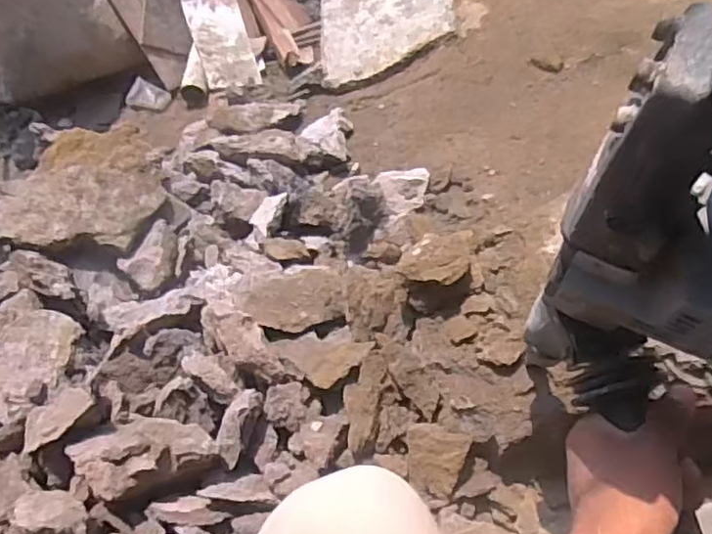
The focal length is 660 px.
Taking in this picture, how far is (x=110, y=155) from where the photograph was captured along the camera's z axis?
1104 mm

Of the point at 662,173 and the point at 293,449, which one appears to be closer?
the point at 662,173

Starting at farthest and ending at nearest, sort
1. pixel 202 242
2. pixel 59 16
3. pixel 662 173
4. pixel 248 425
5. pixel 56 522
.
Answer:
pixel 59 16, pixel 202 242, pixel 248 425, pixel 56 522, pixel 662 173

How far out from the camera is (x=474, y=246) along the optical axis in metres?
0.82

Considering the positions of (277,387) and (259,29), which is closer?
(277,387)

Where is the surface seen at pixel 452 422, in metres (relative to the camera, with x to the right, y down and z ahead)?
(0.113, 0.182, 0.761)

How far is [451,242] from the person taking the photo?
31.17 inches

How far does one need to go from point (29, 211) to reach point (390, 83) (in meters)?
0.82

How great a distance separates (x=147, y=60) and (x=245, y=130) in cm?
40.3

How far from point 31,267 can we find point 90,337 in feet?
0.44

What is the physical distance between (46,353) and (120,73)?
0.85 metres

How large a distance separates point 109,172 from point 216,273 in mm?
244

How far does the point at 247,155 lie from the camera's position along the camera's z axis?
3.903ft

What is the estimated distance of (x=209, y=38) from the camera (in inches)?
61.80

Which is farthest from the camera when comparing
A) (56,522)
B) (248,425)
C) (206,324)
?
(206,324)

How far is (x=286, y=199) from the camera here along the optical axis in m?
1.09

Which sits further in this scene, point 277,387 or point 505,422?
point 277,387

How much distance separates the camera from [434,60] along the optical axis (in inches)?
59.06

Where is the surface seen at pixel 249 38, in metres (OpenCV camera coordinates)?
(-0.257, -0.555, 1.618)

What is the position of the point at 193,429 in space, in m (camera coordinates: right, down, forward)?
(-0.195, 0.196, 0.792)

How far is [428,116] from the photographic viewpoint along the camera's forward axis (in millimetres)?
1412

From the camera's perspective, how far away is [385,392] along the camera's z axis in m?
0.81

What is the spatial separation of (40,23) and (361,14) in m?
0.71
